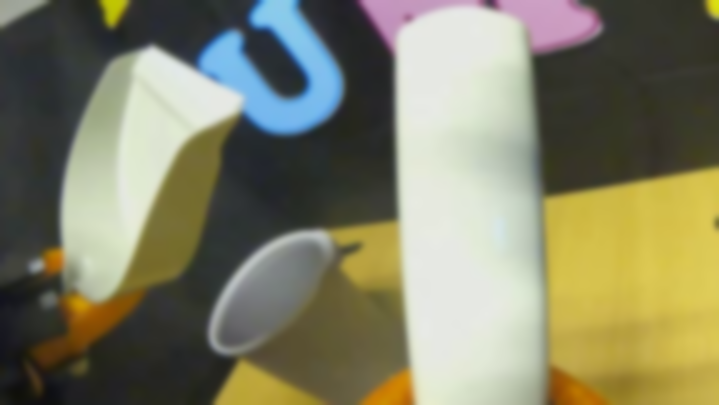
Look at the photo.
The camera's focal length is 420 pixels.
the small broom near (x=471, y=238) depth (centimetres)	8.9
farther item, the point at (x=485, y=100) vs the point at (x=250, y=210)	point at (x=250, y=210)
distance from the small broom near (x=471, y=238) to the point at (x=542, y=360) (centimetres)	4.0
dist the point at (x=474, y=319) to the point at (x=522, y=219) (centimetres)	2.8
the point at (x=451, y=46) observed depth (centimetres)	9.3
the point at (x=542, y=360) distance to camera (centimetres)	8.8
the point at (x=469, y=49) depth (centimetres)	9.2
